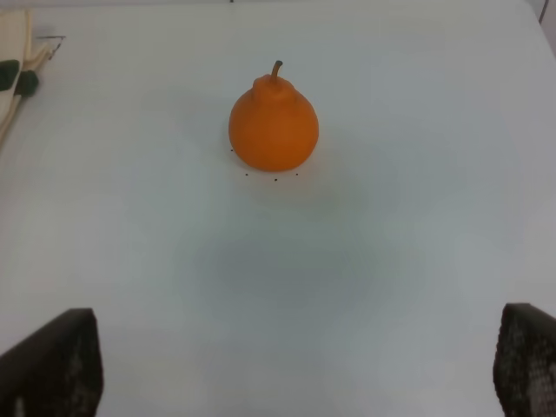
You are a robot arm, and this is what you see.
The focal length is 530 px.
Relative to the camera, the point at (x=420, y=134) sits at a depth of 54.6 centimeters.
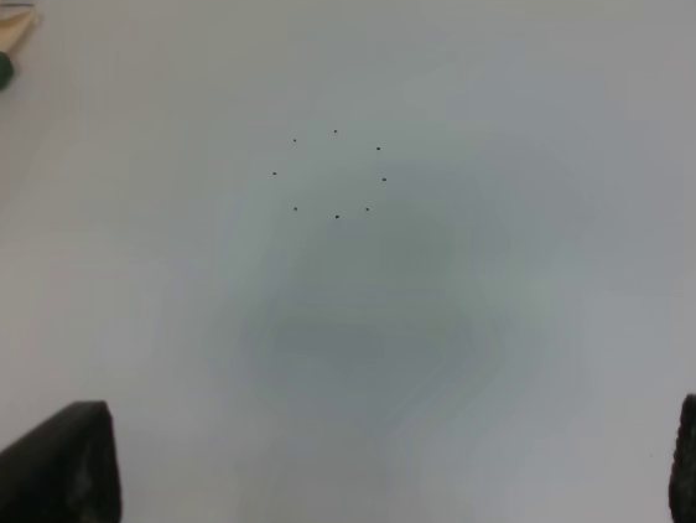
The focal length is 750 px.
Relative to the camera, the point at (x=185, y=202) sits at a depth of 51.2 centimeters.
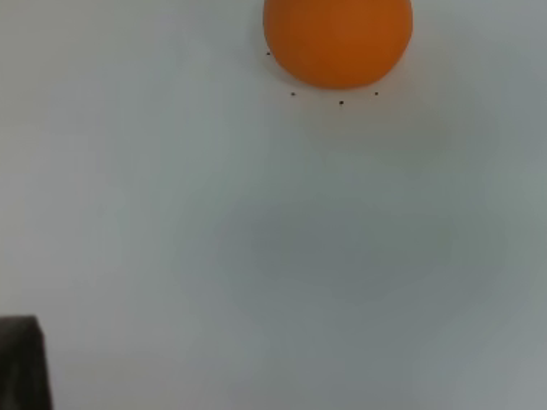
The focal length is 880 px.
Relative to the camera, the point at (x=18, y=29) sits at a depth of 55.8 centimeters.
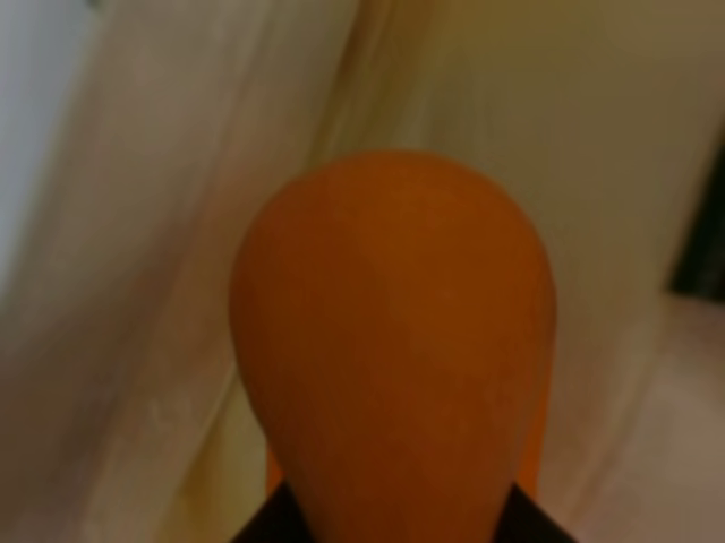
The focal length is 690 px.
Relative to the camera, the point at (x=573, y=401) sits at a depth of 24.4 centimeters.
